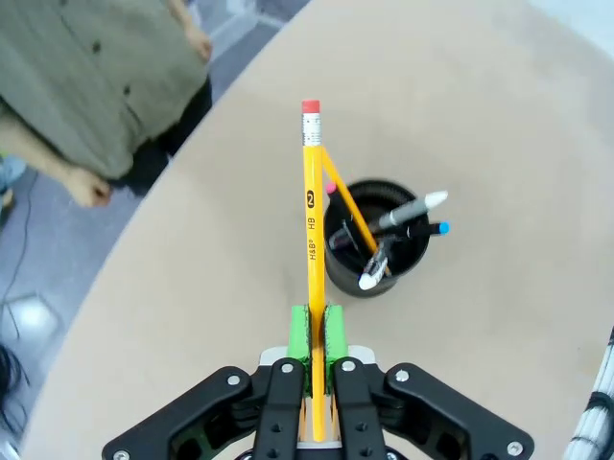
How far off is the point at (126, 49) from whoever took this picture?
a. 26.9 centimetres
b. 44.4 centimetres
b. 44.4 centimetres

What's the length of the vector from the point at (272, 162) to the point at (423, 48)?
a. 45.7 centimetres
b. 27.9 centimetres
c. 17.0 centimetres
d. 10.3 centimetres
b. 27.9 centimetres

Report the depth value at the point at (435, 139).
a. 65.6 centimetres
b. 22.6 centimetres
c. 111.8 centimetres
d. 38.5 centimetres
d. 38.5 centimetres

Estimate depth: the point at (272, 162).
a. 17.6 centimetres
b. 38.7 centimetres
b. 38.7 centimetres

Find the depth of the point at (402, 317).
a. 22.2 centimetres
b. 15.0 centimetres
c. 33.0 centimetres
c. 33.0 centimetres

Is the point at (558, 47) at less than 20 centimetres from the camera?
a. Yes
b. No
b. No

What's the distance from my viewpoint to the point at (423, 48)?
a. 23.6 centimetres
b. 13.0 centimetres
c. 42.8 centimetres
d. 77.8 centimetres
c. 42.8 centimetres

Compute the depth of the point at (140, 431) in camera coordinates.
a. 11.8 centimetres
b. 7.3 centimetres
b. 7.3 centimetres

